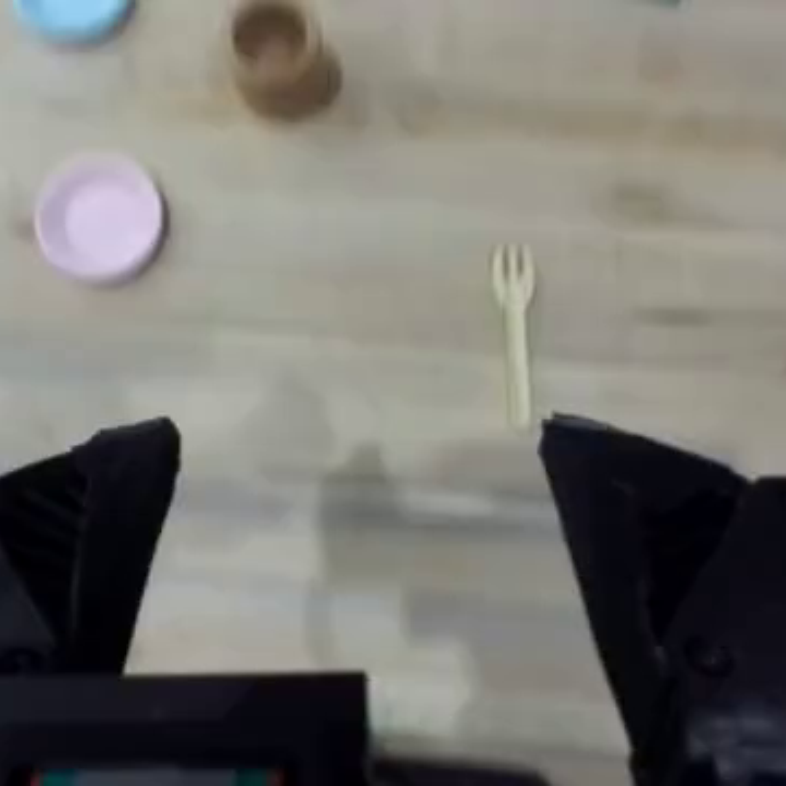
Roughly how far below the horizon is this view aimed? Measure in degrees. 84°
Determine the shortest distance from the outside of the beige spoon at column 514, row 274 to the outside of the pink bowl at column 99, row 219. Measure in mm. 201mm
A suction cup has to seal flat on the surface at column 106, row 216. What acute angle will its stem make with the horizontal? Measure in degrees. 87°
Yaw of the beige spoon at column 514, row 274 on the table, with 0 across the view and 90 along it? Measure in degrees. 89°
